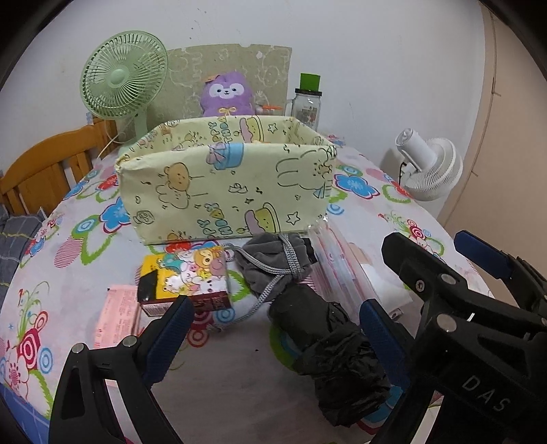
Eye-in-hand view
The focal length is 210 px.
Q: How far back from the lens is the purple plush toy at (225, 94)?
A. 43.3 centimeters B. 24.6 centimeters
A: A
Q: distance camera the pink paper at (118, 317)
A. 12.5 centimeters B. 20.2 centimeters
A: A
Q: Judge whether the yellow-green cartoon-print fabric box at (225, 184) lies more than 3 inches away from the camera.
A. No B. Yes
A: B
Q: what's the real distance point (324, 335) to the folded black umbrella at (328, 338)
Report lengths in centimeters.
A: 0.5 centimeters.
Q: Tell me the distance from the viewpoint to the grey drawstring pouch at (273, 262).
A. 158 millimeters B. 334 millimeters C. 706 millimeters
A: A
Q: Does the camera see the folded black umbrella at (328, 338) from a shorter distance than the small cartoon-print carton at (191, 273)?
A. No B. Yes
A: B
